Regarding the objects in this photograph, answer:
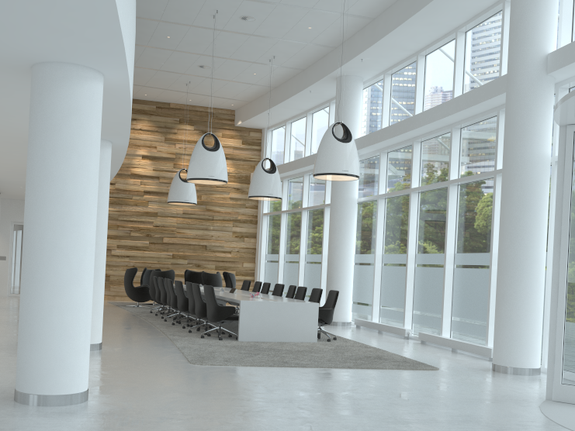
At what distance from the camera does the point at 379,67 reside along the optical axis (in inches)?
648

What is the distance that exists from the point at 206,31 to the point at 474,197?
7326mm

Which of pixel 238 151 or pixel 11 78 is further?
pixel 238 151

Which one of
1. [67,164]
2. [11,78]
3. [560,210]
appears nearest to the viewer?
[67,164]

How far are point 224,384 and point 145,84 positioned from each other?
49.6 feet

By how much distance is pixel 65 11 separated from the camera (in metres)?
4.95

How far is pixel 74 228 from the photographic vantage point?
20.3 ft

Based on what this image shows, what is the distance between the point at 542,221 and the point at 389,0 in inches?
238

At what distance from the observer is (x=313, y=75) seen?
18180 millimetres

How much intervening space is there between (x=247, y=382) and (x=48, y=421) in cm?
285

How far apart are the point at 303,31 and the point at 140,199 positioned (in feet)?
30.7

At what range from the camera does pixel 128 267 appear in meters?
22.5

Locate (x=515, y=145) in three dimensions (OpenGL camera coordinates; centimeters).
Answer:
(327, 100, -1013)

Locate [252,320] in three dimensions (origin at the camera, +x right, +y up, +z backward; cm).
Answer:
(-62, -187, -1213)

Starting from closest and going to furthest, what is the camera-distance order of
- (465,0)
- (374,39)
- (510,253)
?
(510,253) < (465,0) < (374,39)

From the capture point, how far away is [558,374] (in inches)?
305

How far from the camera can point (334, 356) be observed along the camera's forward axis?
34.7ft

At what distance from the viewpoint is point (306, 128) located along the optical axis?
21.1 meters

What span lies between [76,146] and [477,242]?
8.42 metres

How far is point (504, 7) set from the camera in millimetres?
12150

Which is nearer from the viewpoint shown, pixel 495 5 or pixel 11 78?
pixel 11 78

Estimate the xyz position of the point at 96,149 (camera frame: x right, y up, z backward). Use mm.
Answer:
(-1789, 613, -6435)
